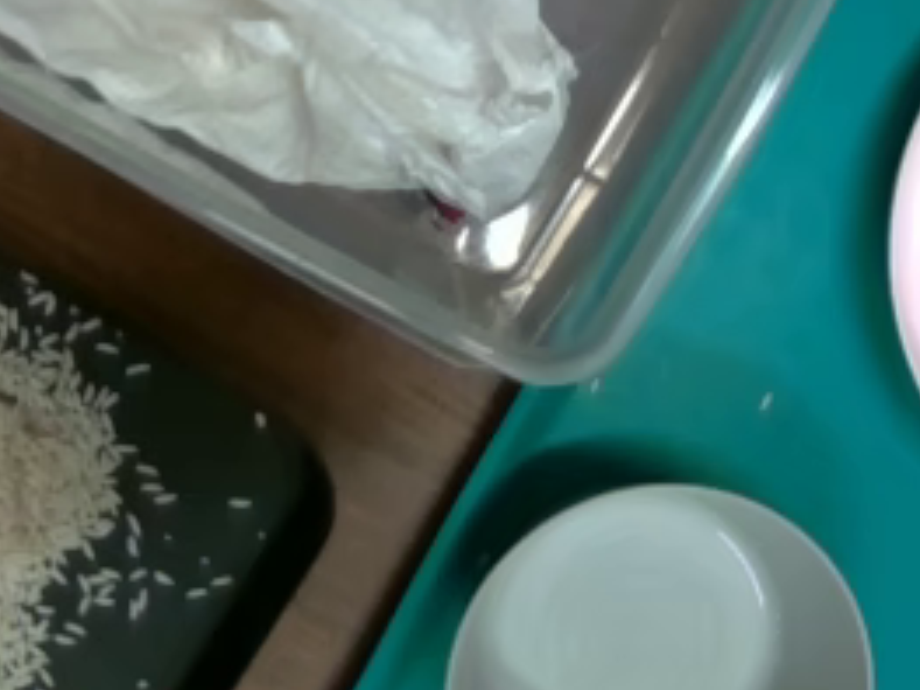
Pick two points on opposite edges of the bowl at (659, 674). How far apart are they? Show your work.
Actual size ≈ 12.2 cm
Edge pixels: (449, 670), (869, 670)
Apparent size = 869 - 449 = 420 px
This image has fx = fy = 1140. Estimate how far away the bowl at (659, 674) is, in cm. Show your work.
Depth = focal length × actual size / apparent size = 1140 × 12.2 / 420 = 33.1 cm
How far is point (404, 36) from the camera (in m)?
0.28
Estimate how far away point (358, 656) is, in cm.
35.3
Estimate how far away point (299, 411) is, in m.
0.35
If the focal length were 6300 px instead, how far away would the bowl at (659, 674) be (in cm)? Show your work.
Depth = focal length × actual size / apparent size = 6300 × 12.2 / 420 = 183.0 cm
